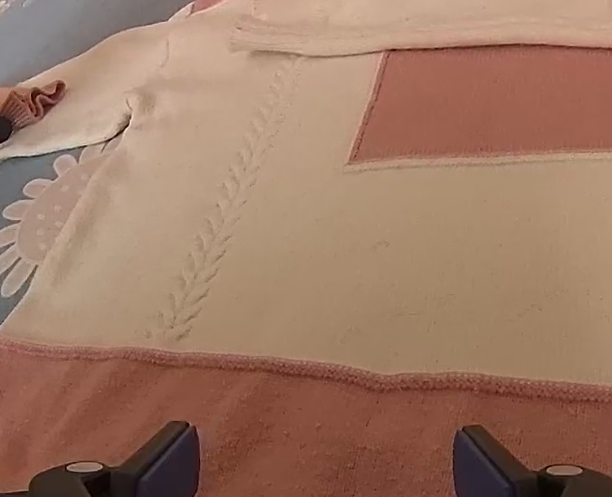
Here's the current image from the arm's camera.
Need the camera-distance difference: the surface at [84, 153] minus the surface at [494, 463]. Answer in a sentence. Depth difference is 316 mm.
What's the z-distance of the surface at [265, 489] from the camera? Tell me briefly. Close to 205 mm.
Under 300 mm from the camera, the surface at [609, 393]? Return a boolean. True
